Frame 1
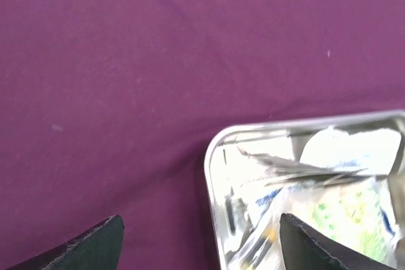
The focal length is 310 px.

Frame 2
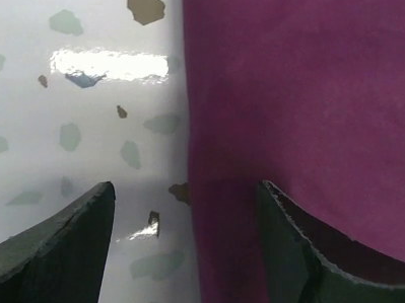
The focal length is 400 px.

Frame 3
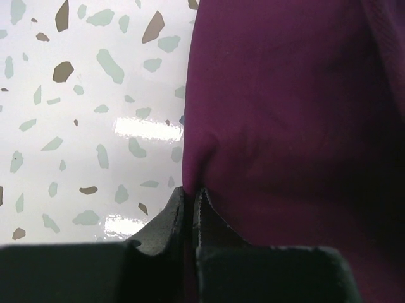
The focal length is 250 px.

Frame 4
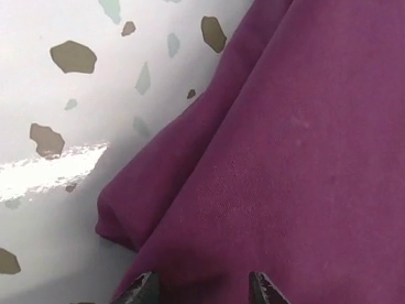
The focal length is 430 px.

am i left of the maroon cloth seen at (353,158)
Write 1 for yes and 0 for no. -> 1
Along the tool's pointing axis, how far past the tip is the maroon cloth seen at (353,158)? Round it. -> 6 cm forward.
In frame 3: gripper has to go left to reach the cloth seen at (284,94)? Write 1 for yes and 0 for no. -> 0
